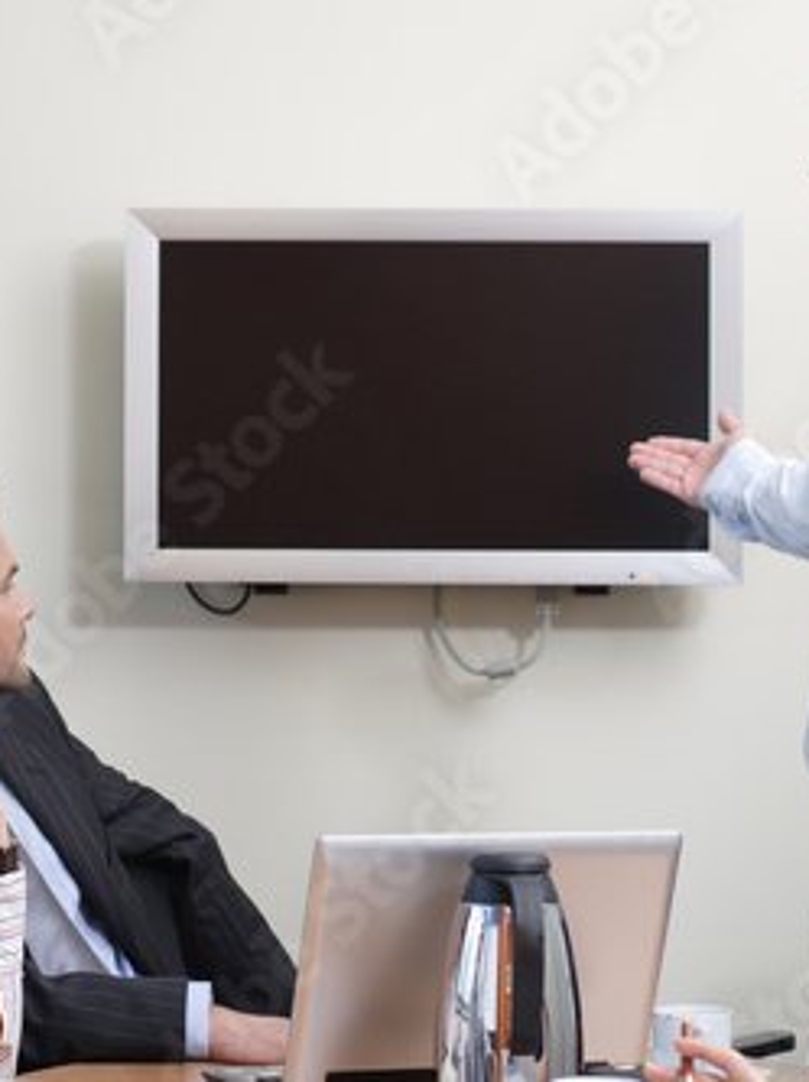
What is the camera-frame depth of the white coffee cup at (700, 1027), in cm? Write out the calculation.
Edges: (650, 1036), (732, 1035)
Physical size parallel to the image plane: about 11.3 cm
Size in pixels = sqrt((732 - 650)^2 + (1036 - 1035)^2) = 82 px
Focal length: about 1870 px
Distance from the camera = focal length * physical size / size in pixels = 1870 * 11.3 / 82 = 257.7 cm
